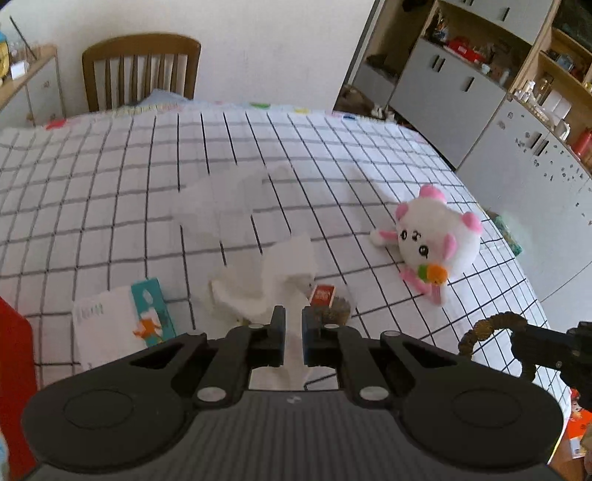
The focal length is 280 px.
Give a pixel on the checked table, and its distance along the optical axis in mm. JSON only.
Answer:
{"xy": [111, 207], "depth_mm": 259}

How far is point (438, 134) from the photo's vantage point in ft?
6.428

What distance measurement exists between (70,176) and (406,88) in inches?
104.35

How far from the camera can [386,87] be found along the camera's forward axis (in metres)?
2.327

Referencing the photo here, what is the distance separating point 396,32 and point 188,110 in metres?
2.931

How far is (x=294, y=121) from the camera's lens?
0.453 metres

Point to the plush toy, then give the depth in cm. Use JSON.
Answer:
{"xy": [433, 241], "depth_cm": 26.7}

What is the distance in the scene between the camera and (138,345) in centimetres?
17.0

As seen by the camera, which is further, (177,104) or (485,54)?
(485,54)

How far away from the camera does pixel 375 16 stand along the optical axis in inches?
79.67

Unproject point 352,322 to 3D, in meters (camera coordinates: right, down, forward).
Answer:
(0.057, 0.073, 0.255)

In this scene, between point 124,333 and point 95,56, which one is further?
point 95,56

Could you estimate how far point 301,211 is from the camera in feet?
1.068

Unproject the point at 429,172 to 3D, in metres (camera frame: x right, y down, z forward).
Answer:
(0.268, -0.147, 0.487)

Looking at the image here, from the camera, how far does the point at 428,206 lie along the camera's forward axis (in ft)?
0.948

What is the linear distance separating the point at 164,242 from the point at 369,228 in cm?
24.0

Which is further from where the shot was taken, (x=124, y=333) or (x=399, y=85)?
(x=399, y=85)

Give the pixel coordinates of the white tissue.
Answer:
(272, 278)

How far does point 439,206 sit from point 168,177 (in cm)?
32.1

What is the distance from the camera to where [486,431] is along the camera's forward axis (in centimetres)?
3.5
